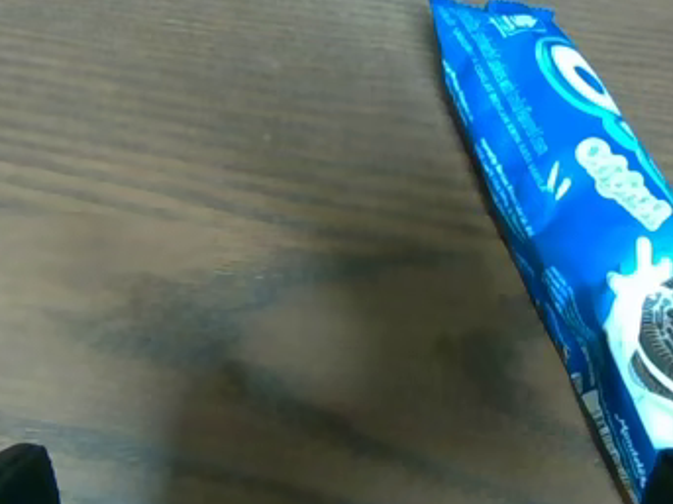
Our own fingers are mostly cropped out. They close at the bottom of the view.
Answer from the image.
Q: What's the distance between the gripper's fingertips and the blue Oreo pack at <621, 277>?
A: 0.107 meters
